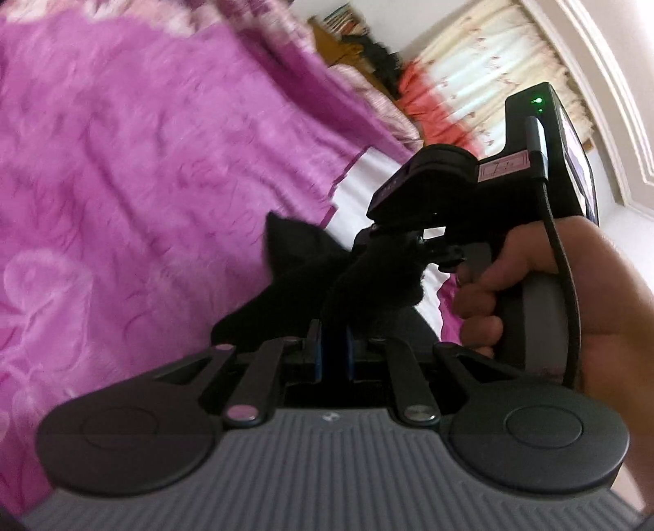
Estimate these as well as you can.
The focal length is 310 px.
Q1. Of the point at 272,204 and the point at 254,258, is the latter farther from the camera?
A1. no

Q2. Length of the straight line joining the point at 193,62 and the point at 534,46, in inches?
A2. roughly 128.3 in

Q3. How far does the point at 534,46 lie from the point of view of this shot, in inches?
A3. roughly 77.6 in

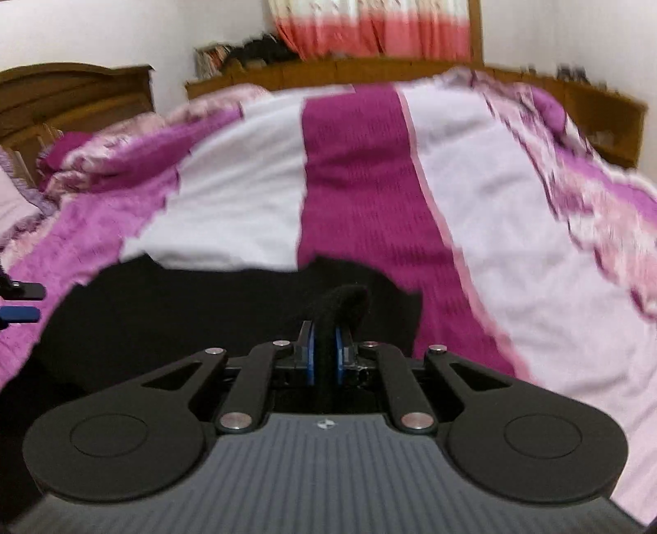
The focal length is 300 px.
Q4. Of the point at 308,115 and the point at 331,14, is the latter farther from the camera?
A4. yes

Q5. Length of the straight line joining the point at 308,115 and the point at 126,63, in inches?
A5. roughly 73.4 in

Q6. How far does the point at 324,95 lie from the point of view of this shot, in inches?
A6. roughly 22.4 in

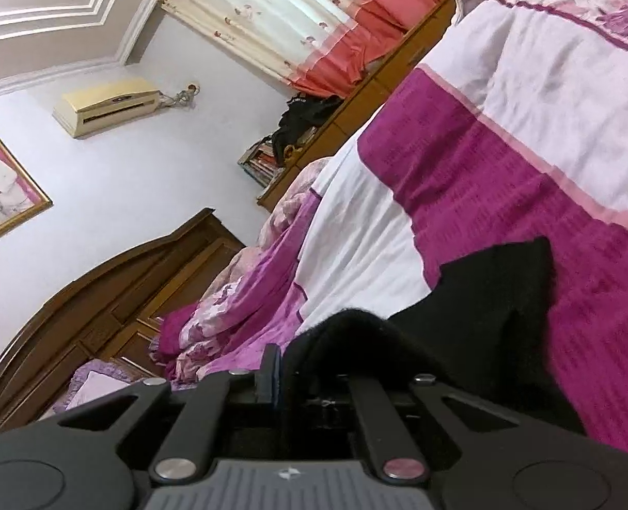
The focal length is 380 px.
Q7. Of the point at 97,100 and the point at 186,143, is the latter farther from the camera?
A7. yes

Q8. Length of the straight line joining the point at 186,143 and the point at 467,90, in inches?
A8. roughly 104.9 in

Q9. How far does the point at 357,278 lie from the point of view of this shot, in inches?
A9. roughly 25.1 in

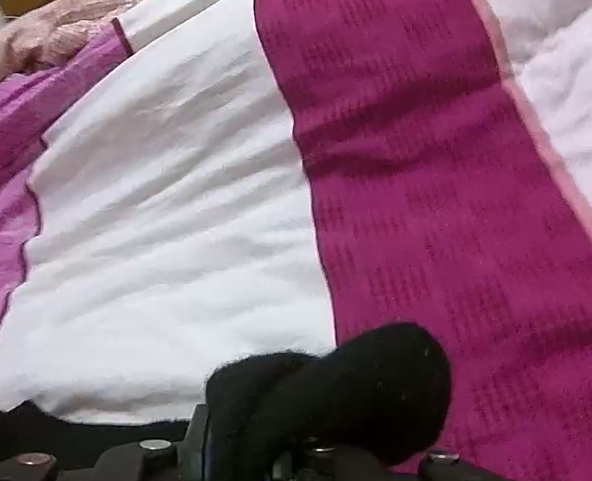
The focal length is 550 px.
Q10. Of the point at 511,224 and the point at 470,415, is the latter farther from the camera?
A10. no

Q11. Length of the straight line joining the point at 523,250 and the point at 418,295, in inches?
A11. roughly 3.2 in

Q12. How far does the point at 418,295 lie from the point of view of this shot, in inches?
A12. roughly 14.3 in

